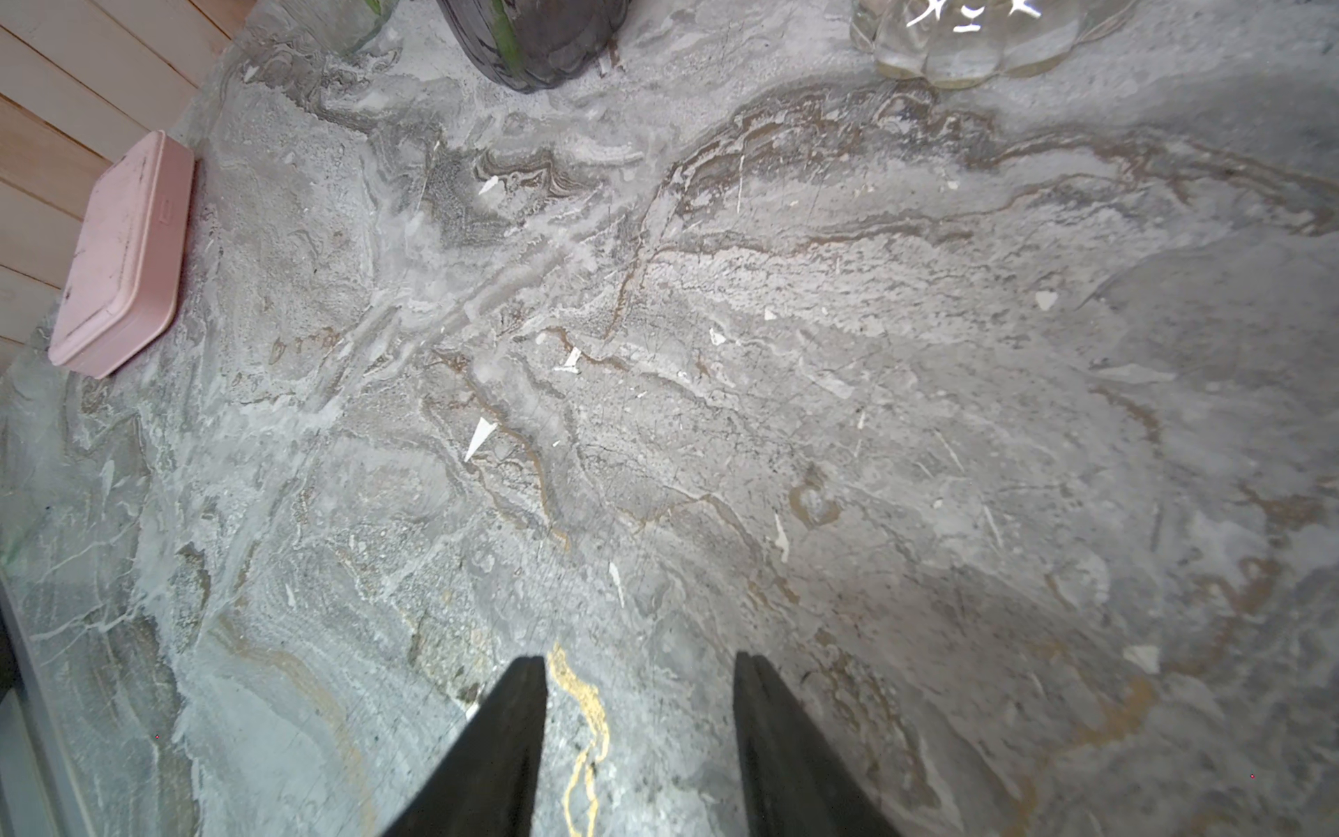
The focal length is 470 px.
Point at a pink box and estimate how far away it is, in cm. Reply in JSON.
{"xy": [118, 303], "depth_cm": 31.8}
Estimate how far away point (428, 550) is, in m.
0.190
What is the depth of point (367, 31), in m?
0.363
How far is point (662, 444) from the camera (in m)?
0.166
